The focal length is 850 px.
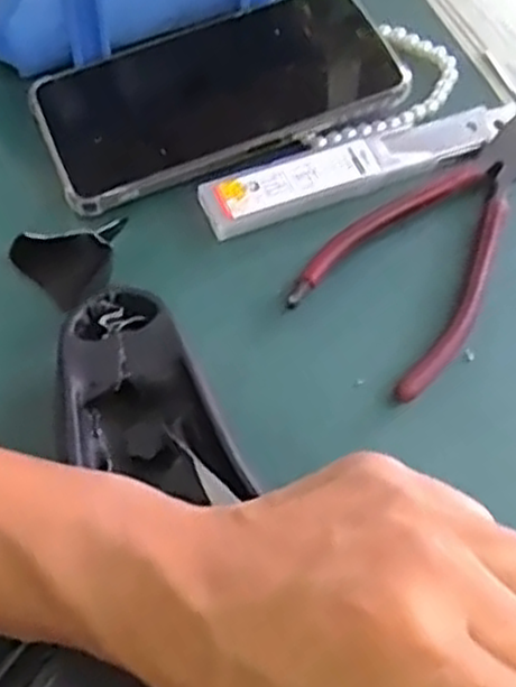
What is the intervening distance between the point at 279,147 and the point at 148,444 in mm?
162

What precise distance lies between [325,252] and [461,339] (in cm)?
6.6

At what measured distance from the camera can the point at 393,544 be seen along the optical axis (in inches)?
8.39

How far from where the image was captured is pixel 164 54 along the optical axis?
0.418 metres

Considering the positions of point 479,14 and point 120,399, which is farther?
point 479,14

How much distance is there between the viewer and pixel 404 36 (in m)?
0.429

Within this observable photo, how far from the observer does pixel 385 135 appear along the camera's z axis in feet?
1.315

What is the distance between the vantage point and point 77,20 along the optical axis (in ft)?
1.263

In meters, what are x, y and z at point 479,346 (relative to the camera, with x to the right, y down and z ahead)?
(0.090, 0.001, 0.366)

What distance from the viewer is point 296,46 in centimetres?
44.3

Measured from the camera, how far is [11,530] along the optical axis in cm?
22.2

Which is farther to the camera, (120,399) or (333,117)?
(333,117)

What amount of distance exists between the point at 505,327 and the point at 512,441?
1.84 inches

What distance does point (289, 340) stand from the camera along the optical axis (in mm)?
360

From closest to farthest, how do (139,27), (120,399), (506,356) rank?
1. (120,399)
2. (506,356)
3. (139,27)

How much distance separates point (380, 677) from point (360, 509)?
0.043 metres

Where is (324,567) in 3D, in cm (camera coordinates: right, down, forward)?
(1.5, 5.3, 21.0)

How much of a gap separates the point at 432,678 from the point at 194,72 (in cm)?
33.0

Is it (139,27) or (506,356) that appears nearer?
(506,356)

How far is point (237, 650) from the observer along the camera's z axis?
20.6cm

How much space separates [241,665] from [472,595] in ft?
0.186

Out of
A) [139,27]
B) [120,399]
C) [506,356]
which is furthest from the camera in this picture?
[139,27]

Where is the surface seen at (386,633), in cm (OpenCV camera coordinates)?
(2.8, 6.4, 19.6)
